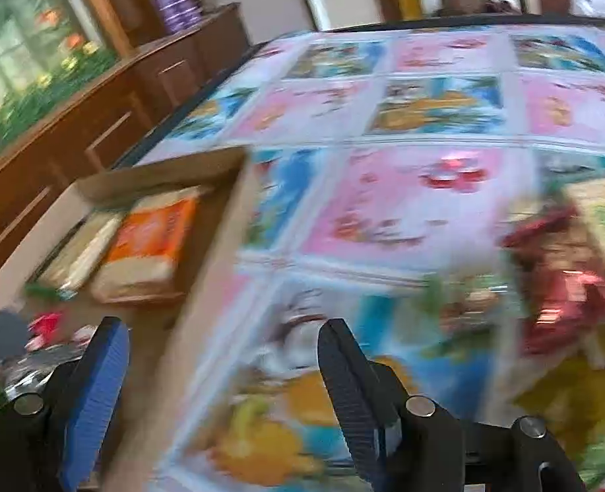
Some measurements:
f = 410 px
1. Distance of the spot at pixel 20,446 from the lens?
Approximately 54 mm.
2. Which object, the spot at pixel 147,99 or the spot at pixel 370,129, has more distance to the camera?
The spot at pixel 147,99 sits farther back.
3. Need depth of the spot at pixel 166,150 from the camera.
Roughly 438 mm.
